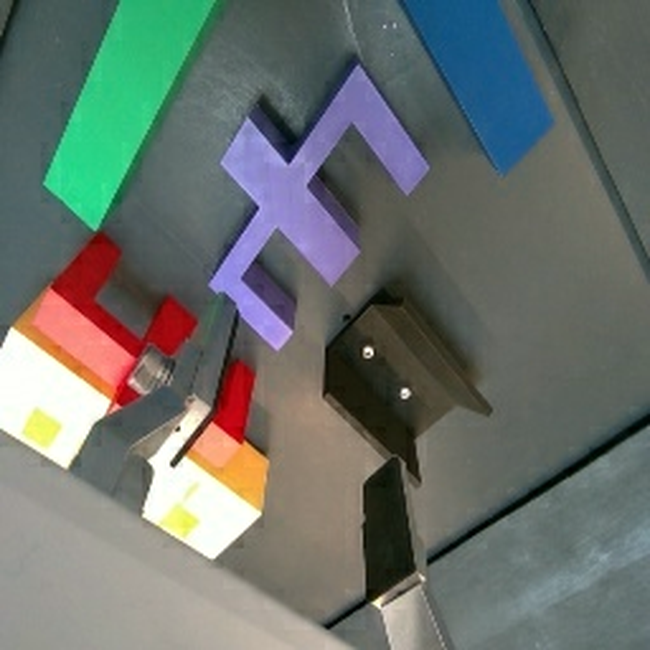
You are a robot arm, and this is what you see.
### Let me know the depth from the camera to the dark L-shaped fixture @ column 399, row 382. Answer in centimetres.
36

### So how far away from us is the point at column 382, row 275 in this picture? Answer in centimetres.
32

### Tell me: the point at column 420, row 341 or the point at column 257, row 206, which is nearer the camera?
point at column 257, row 206

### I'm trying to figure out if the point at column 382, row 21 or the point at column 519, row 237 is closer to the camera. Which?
point at column 382, row 21

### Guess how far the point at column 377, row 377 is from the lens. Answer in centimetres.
36

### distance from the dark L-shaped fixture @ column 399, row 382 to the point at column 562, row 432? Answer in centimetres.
18

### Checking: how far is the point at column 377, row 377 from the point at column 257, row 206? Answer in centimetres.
16

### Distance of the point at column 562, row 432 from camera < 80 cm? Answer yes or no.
Yes.

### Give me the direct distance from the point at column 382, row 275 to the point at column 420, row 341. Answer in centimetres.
5

